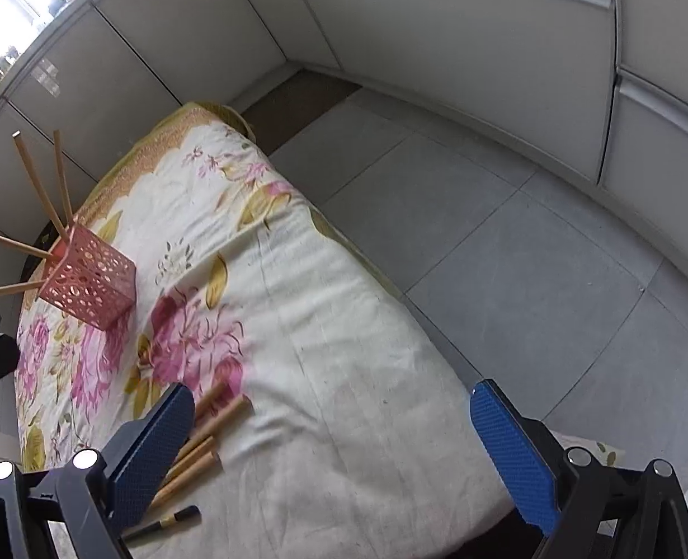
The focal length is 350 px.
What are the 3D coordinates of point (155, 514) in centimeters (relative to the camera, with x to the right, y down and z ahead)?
(-14.8, 18.4, 19.5)

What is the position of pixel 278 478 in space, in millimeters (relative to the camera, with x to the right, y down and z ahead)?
(-38, 119, 179)

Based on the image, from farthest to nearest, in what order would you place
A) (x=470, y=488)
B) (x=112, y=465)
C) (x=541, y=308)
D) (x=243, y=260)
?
(x=541, y=308), (x=243, y=260), (x=470, y=488), (x=112, y=465)

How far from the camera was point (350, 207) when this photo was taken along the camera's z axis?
710 millimetres

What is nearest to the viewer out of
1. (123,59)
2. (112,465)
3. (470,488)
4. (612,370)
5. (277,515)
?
(112,465)

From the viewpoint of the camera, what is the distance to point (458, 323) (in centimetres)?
50.8

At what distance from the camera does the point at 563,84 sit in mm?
340

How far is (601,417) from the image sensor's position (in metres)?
0.353

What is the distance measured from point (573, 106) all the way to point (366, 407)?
0.468 metres

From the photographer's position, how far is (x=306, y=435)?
187mm

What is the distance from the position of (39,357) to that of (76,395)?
0.664 ft

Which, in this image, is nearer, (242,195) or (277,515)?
(277,515)

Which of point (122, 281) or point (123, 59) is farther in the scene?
point (123, 59)

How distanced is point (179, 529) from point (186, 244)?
0.272 metres

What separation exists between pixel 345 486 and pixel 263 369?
9.6cm

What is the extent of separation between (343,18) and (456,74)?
319 mm

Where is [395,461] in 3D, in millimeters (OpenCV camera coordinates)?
(27, 94, 160)

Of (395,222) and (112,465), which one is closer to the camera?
(112,465)

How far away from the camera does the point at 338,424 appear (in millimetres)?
182

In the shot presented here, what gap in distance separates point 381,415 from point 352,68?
2.957 feet

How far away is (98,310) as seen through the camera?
12.32 inches

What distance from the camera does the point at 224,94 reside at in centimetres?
105.2

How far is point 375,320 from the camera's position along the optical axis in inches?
8.11
